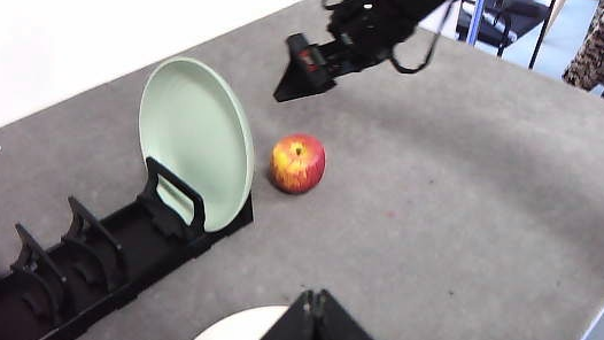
Measure how far the apple near 297,154 and the pale green plate near 193,123 are from each other. About 133 mm.
need width of the apple near 297,154 Best guess: 69 mm.
What's the distance to the apple near 297,154 from the camera position? Depth: 659 mm.
